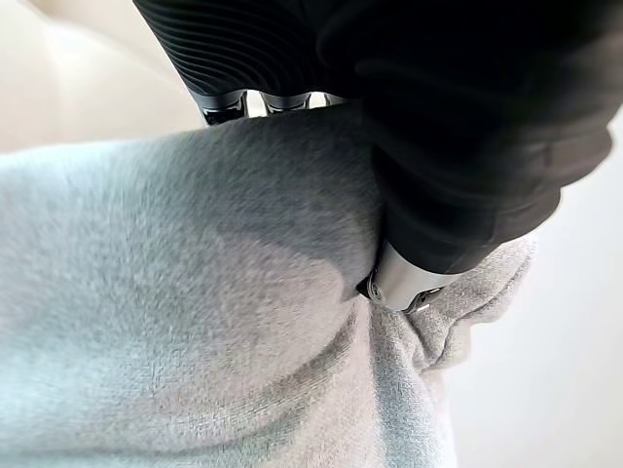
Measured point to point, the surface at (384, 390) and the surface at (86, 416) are 3.7 inches apart.
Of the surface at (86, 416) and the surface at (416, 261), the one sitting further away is the surface at (86, 416).
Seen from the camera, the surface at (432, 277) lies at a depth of 2.7 inches.
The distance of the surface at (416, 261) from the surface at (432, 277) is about 0.2 inches.
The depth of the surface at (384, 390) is 4.3 inches.
